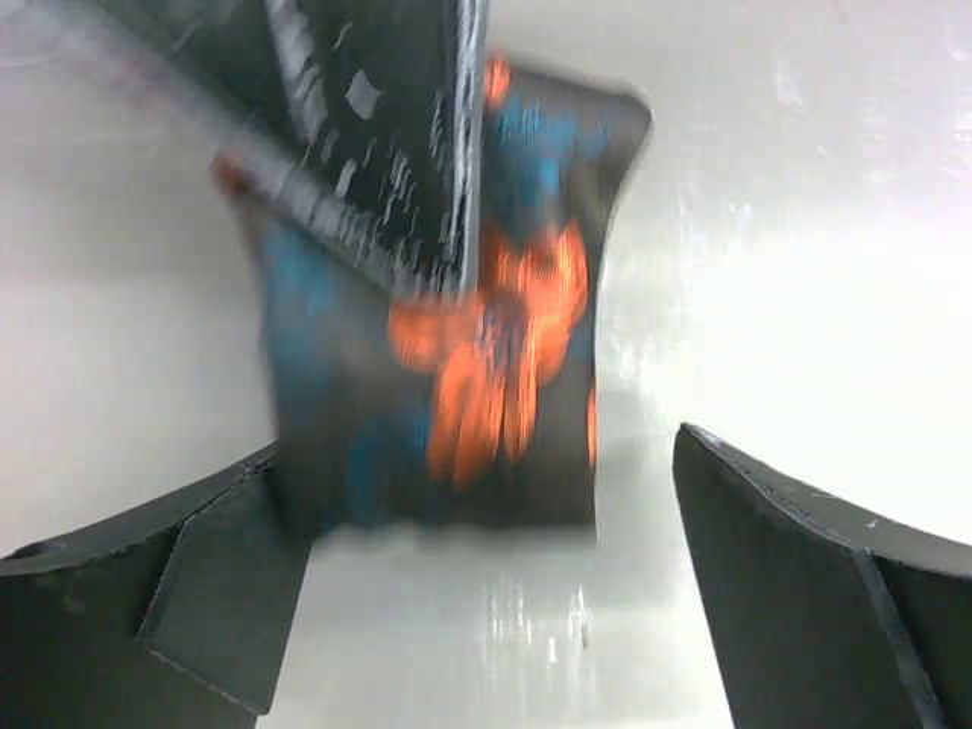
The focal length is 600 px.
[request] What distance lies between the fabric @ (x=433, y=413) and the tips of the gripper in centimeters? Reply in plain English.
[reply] The gap is 4.5 cm.
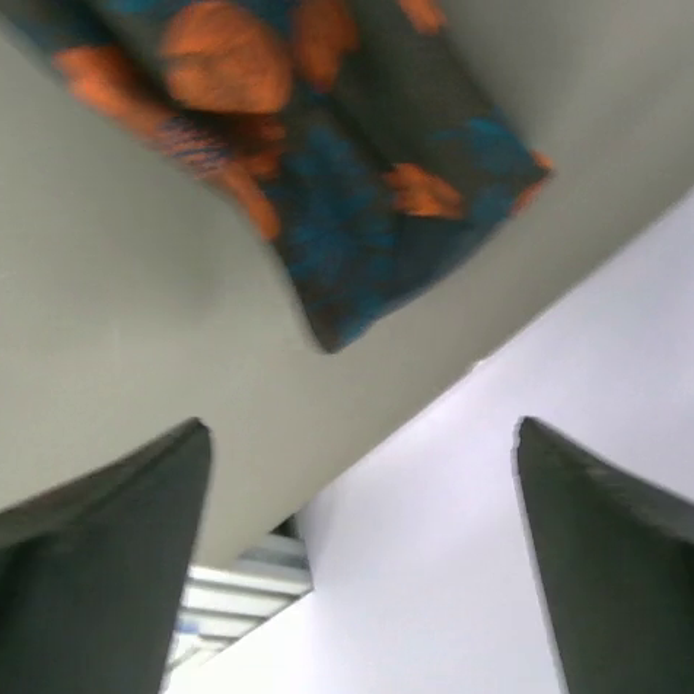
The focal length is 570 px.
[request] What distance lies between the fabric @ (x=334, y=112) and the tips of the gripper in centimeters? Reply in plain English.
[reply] The gap is 7.9 cm.
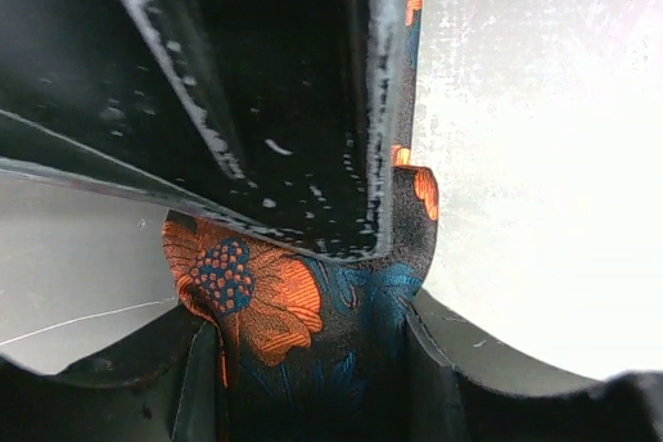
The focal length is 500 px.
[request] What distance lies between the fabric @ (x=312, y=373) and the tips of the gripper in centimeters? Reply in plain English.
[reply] The gap is 5.7 cm.
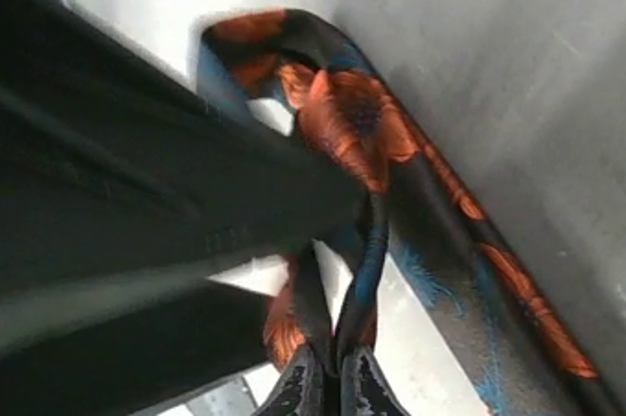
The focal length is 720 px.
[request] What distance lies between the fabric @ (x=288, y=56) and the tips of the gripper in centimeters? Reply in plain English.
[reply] The gap is 8.1 cm.
